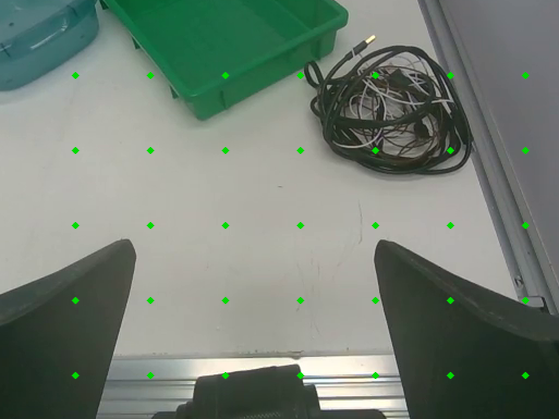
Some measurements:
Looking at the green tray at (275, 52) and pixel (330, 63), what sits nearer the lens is the green tray at (275, 52).
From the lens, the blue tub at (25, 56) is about 21.2 in away.
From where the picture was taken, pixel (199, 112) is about 21.1 in away.
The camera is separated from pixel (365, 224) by 19.2 in.
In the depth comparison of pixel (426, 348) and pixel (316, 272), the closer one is pixel (426, 348).
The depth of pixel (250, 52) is 24.8 in.
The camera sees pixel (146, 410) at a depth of 15.3 in.
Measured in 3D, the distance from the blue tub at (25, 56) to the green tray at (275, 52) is 13.0 in.
